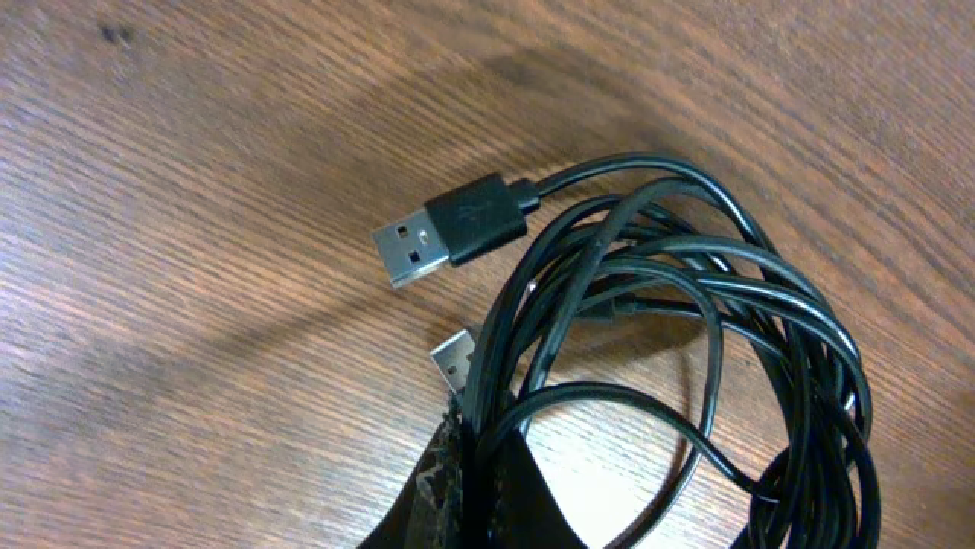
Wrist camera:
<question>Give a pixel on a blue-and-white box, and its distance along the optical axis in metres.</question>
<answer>I can't spot any blue-and-white box.</answer>
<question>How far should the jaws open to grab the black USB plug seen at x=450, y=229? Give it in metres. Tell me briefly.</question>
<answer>I'd put it at 0.017 metres.</answer>
